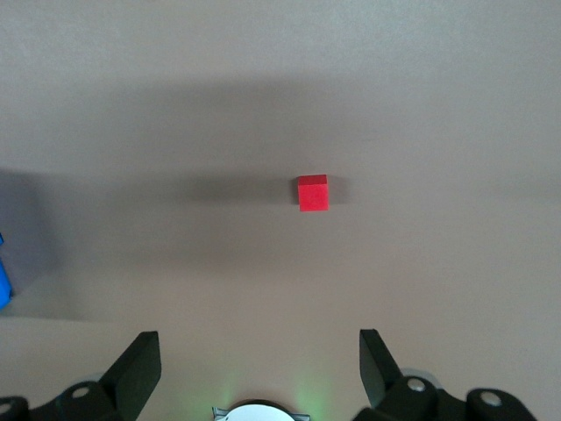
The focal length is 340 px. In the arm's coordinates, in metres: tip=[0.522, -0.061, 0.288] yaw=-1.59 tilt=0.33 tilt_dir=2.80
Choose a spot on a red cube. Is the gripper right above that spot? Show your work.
Red cube: pixel (312, 186)
Going straight down, the gripper lands at: (296, 162)
Gap right in the picture ≈ 0.021 m
Gap up in the picture ≈ -0.020 m
Picture right, in the arm's axes = (cos(yaw), sin(yaw)) = (cos(-1.59), sin(-1.59)) = (-0.019, -1.000)
Picture up, in the arm's axes = (-sin(yaw), cos(yaw)) = (1.000, -0.019)
Move = gap right × picture right + gap up × picture up = 0.021 × (-0.019, -1.000) + (-0.020) × (1.000, -0.019) = (-0.020, -0.021) m
New position = tip + move = (0.522, -0.061) + (-0.020, -0.021) = (0.502, -0.082) m
Length of the move = √((-0.020)² + (-0.021)²) = 0.029 m
Lined up (within 0.02 m)? 0.029 ≥ 0.02, so no
